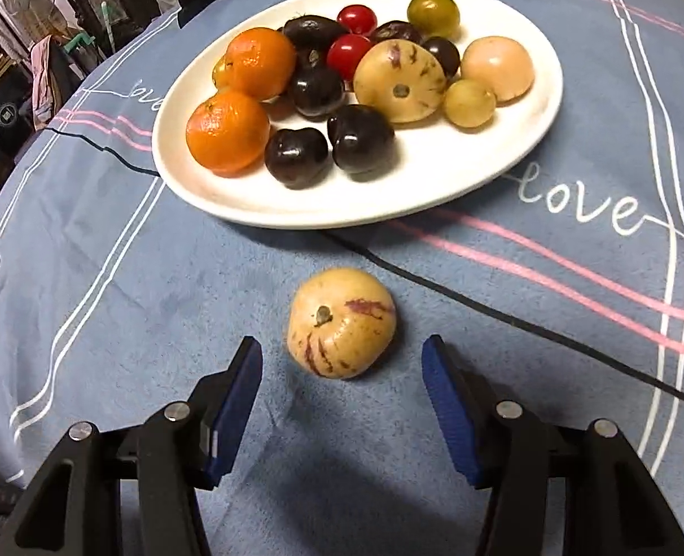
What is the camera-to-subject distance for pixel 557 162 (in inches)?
5.64

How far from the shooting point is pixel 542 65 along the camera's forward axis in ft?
0.463

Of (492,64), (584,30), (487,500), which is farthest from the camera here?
(584,30)

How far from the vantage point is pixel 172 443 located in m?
0.064

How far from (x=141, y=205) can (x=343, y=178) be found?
5.89 inches

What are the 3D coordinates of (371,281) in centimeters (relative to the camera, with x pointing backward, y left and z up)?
(-12.2, -1.0, -0.1)

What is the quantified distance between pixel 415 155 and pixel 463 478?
145mm

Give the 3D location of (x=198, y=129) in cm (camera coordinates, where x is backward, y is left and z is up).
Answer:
(-15.8, 7.6, 7.6)

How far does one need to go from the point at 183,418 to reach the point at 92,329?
0.159 metres

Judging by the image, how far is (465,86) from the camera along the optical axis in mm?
142

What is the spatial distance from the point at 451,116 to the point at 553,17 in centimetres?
18.5

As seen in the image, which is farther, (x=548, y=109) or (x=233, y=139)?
(x=233, y=139)

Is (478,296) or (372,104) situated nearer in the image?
(478,296)

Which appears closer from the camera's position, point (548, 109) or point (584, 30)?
point (548, 109)

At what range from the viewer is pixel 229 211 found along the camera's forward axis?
0.136 m

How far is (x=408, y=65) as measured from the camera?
135mm

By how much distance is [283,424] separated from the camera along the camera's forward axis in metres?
0.132

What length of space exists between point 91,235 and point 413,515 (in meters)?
0.268

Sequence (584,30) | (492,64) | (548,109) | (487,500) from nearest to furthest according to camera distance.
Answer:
(487,500)
(548,109)
(492,64)
(584,30)

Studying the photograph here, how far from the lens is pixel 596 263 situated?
0.392ft

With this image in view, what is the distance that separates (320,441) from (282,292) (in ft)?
0.222

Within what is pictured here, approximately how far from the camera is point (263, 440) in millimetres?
130

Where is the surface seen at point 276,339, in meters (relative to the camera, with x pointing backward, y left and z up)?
(-0.148, 0.029, -0.027)
